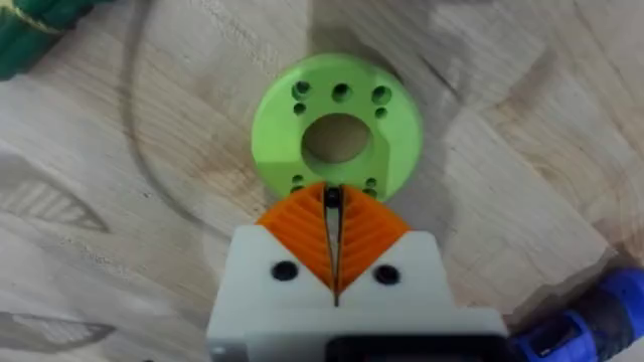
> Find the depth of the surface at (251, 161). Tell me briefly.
Depth: 21.5 cm.
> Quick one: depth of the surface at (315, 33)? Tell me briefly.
Somewhere near 18.2 cm.
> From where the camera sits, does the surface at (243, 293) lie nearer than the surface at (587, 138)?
yes
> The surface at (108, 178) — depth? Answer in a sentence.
The depth is 21.8 cm.
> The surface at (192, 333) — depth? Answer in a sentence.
I'd estimate 28.6 cm.
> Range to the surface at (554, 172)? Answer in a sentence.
It's about 22.4 cm away.
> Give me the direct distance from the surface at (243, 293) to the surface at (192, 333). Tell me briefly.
About 18.9 cm, straight-line.
